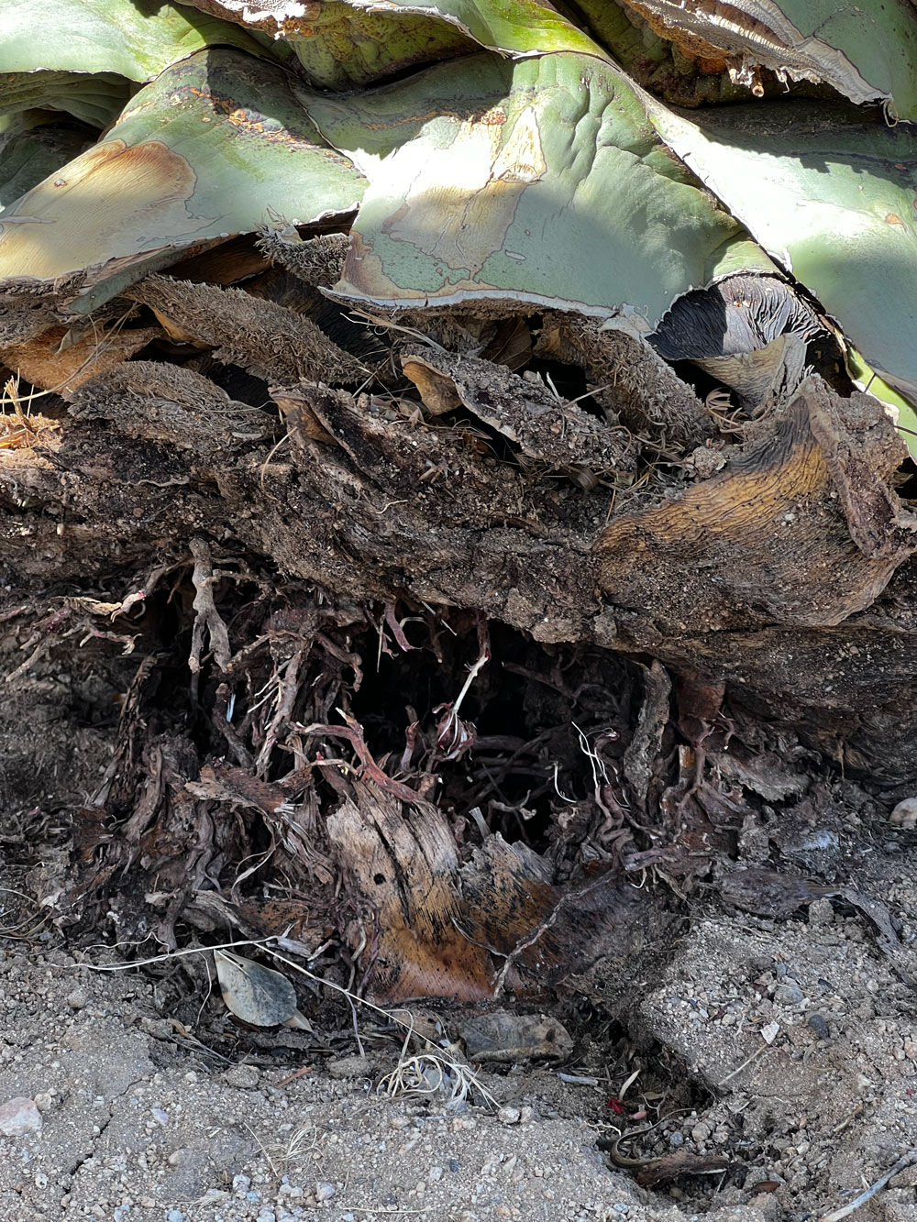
What is the distance between the camera and the small rock seen at (513, 1037) (millimetres)?
=> 655 mm
I'd like the distance from the camera to the green agave leaf seen at (524, 193). I need it in millimetres.
=> 539 mm
What's the range from the camera to the spot at pixel (425, 459) (millimetres)?
=> 603 mm
Next, the distance between the green agave leaf seen at (524, 193) and the small rock seen at (513, 1037). I need it in millimetres.
=> 423 mm
